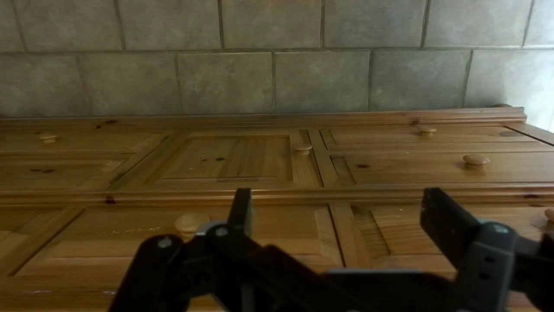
what is distance of the surface at x=175, y=214 to the camera
Give it in cm. 47.2 centimeters
Is the surface at x=140, y=226 at a shallower depth than the surface at x=388, y=58? True or false? true
For the log: distance between the surface at x=98, y=81 and the surface at x=41, y=29, in cm? 21.2 centimeters
Where along the depth axis is the surface at x=98, y=81, counting from the camera, in cm? 102.0 centimeters
What's the z-distance of the surface at x=389, y=128 from the camera, in cm? 88.5 centimeters
